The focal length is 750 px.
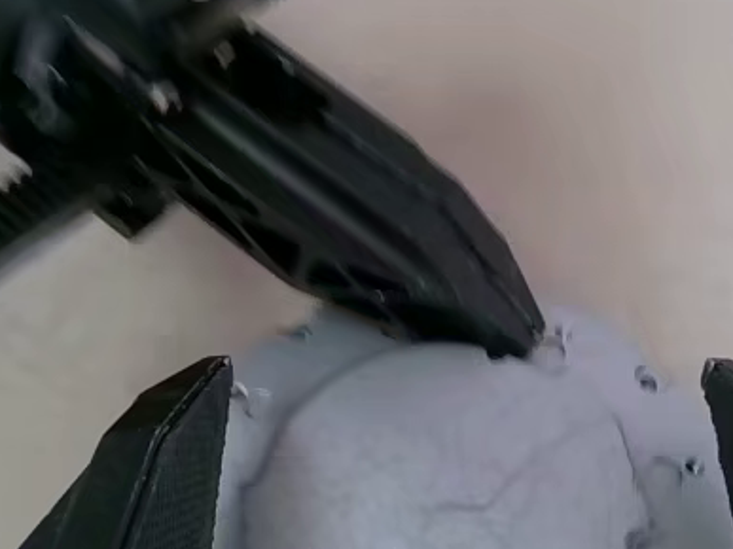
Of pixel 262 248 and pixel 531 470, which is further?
pixel 262 248

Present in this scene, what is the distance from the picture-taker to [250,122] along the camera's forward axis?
11.3cm

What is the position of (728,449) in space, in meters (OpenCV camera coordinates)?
(0.046, 0.022, 0.094)

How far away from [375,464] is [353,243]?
3.3 centimetres

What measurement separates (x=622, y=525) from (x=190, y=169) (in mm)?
83

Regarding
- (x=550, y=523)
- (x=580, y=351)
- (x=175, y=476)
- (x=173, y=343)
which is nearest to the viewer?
(x=175, y=476)

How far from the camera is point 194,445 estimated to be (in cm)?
8.5

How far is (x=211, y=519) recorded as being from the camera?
8.8 centimetres

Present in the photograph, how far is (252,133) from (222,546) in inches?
2.33

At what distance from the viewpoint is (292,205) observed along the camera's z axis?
11.5cm

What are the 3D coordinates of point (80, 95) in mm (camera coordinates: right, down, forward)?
(-44, -28, 117)

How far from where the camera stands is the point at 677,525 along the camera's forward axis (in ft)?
0.364

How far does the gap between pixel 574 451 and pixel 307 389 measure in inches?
1.71

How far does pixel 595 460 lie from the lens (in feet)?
0.372

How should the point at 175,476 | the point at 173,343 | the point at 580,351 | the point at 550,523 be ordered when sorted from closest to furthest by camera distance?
the point at 175,476 < the point at 550,523 < the point at 580,351 < the point at 173,343

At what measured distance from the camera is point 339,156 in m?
0.115

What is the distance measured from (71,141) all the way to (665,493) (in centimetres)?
11.0

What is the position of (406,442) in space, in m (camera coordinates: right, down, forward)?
(0.006, 0.025, 0.114)

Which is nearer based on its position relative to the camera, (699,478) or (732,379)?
(732,379)

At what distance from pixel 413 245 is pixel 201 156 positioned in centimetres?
3.5

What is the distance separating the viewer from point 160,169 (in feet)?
0.419

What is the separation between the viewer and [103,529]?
0.222 feet

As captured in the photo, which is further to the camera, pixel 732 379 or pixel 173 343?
pixel 173 343
